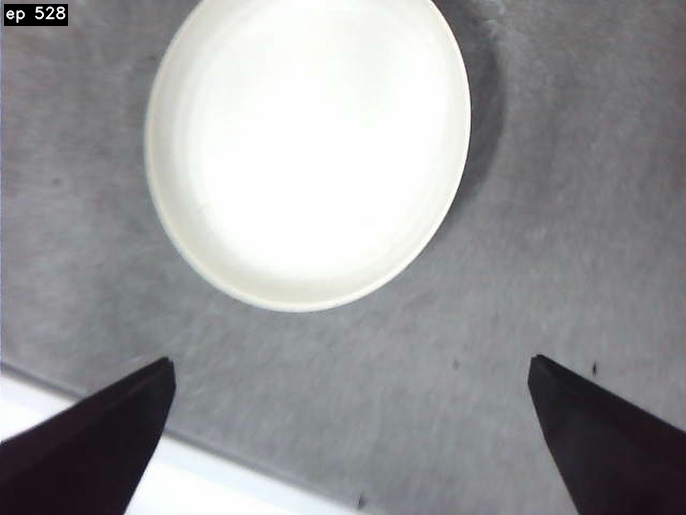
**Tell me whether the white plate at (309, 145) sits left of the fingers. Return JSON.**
{"answer": true}

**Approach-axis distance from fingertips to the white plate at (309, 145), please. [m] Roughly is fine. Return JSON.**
{"answer_m": 0.21}

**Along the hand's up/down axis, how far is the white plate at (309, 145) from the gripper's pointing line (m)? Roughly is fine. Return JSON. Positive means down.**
{"down_m": -0.03}

